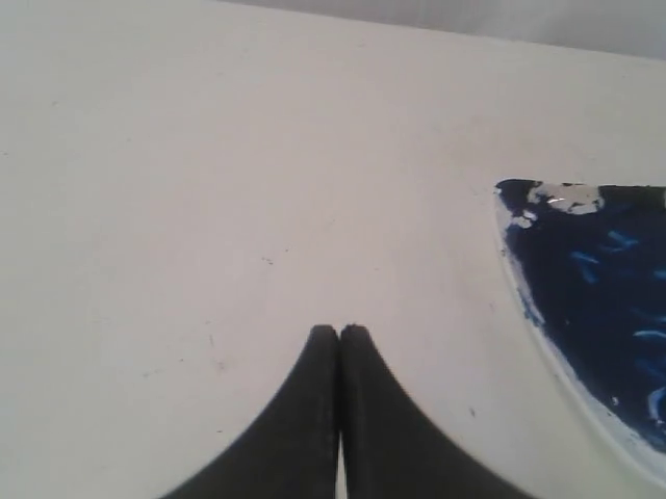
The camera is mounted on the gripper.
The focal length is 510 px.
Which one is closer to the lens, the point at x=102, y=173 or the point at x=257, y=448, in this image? the point at x=257, y=448
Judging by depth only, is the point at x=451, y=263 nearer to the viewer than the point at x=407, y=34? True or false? true
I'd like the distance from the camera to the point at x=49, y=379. ~24.8 cm
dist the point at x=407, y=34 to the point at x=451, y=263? ~38.9 cm
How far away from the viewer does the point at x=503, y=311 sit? ~31.4 cm
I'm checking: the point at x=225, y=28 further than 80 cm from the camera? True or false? false
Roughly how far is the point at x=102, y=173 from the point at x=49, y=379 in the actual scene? ~16.6 cm
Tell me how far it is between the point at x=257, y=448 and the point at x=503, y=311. ~27.1 cm
